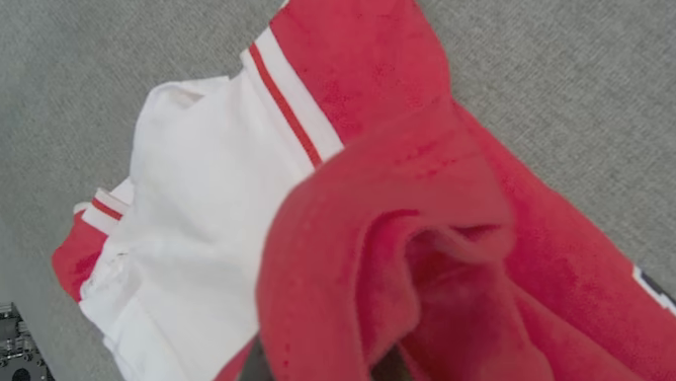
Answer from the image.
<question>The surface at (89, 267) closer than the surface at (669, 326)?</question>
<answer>nope</answer>
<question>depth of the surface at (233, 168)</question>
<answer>about 181 millimetres</answer>
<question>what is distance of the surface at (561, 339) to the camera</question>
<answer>about 140 millimetres</answer>
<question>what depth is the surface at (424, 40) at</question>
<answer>about 175 millimetres</answer>
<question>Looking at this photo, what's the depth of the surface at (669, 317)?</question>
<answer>about 138 millimetres</answer>
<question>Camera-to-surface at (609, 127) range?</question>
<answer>about 154 millimetres</answer>
